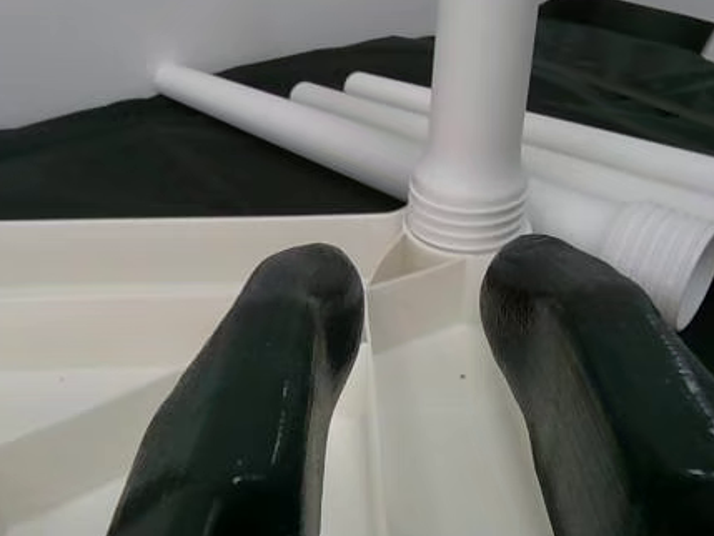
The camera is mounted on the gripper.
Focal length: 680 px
- If you measured from the camera, would the surface at column 415, row 178 or the surface at column 576, row 290 be closer? Use a full sentence.
- Out of the surface at column 415, row 178 and the surface at column 576, row 290, closest to the camera is the surface at column 576, row 290.
- From this vantage point, how far off is the surface at column 575, row 528? Measure in centimetres. Use a full sentence.
- The surface at column 575, row 528 lies at roughly 7.2 centimeters from the camera.
- Quick one: how much further out is the surface at column 162, row 79 than the surface at column 495, row 95? Measure in centimetres. Use a full sentence.
- The range offset of the surface at column 162, row 79 beyond the surface at column 495, row 95 is 23.6 centimeters.
- The surface at column 162, row 79 and the surface at column 415, row 178: distance? Measure in centimetres. Use a full sentence.
- distance from the surface at column 162, row 79 to the surface at column 415, row 178 is roughly 28.7 centimeters
